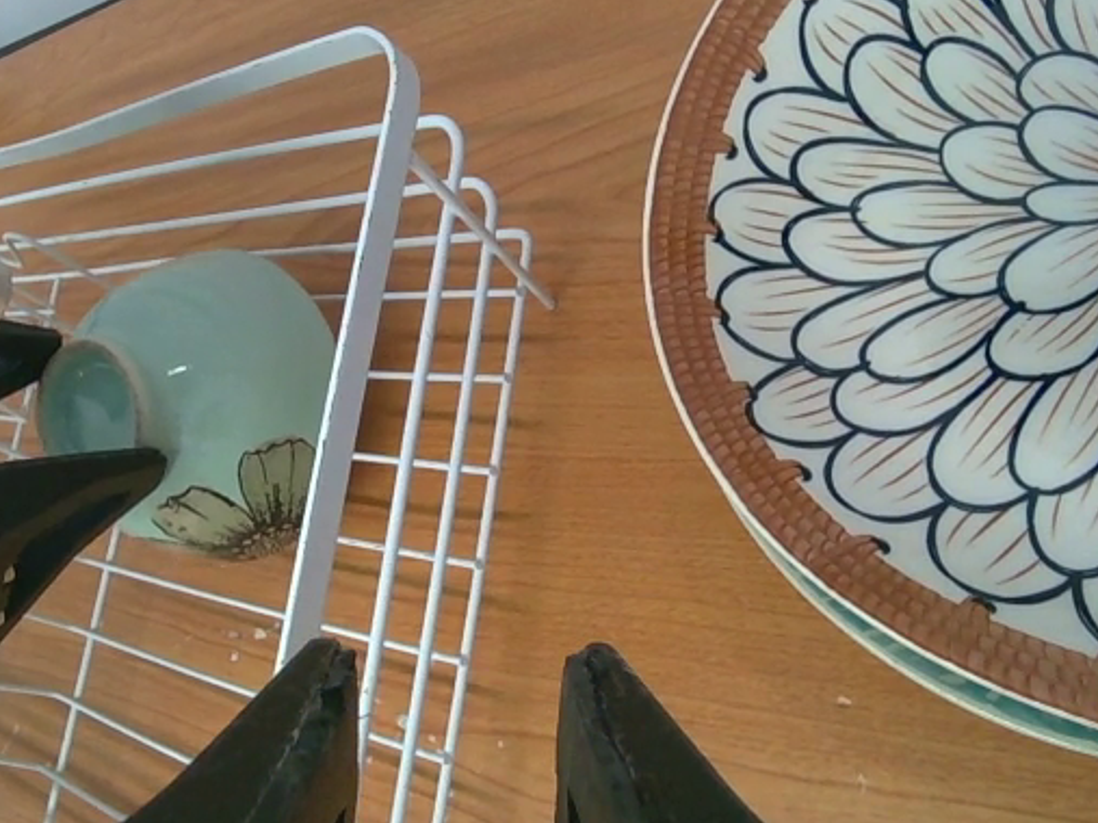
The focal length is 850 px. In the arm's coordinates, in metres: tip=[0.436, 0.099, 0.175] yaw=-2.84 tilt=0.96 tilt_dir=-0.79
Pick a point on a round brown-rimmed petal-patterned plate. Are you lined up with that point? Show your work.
Round brown-rimmed petal-patterned plate: pixel (895, 250)
Spot straight below the gripper: (816, 674)
Offset right in the picture ≈ 0.041 m
Offset up in the picture ≈ 0.093 m
Picture right, in the arm's axes = (cos(yaw), sin(yaw)) = (cos(-2.84), sin(-2.84)) = (-0.955, -0.297)
Picture up, in the arm's axes = (-sin(yaw), cos(yaw)) = (0.297, -0.955)
Move = offset right × picture right + offset up × picture up = 0.041 × (-0.955, -0.297) + 0.093 × (0.297, -0.955) = (-0.012, -0.101) m
New position = tip + move = (0.436, 0.099) + (-0.012, -0.101) = (0.424, -0.002) m
Distance to move = √((-0.012)² + (-0.101)²) = 0.102 m
Lined up (within 0.02 m)? 0.102 ≥ 0.02, so no
